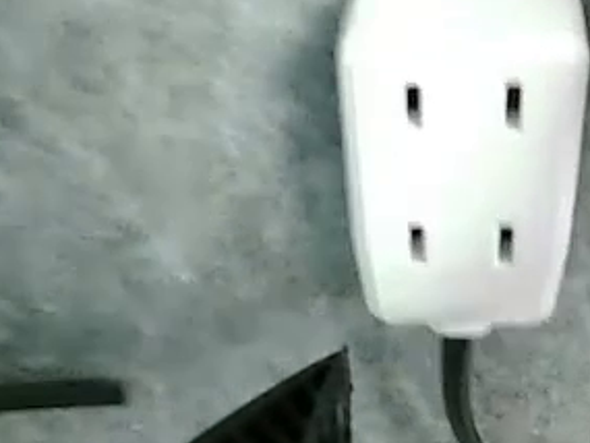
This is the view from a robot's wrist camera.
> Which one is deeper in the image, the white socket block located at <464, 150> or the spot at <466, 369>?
spot at <466, 369>
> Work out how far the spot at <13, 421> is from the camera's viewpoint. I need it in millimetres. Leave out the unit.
180
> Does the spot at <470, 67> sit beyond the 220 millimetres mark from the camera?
nope
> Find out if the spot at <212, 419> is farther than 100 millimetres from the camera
yep
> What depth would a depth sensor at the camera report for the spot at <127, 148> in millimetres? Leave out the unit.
142
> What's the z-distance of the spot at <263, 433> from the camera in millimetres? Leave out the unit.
113
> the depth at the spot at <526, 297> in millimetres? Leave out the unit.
132
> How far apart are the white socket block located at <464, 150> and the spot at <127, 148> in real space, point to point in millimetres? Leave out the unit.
52
